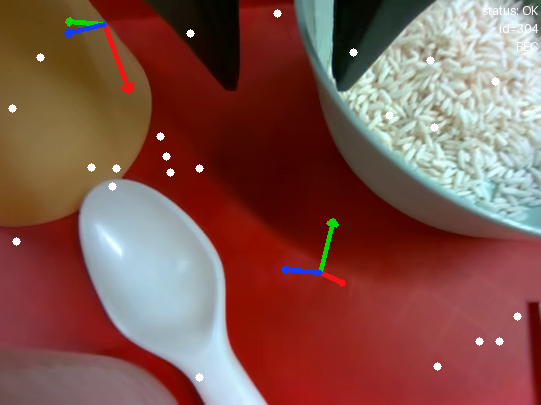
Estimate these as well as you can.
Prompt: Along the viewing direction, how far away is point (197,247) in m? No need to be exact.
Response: About 0.10 metres

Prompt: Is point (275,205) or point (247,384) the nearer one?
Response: Point (247,384)

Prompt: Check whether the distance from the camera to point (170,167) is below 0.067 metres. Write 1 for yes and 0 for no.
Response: 0

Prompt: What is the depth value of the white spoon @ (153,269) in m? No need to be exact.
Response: About 0.10 metres

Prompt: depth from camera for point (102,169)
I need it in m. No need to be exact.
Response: About 0.11 metres

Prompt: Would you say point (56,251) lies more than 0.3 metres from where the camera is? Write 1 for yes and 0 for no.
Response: 0

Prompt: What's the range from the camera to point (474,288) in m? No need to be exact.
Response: About 0.11 metres

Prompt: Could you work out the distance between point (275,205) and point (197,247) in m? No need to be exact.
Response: About 0.03 metres

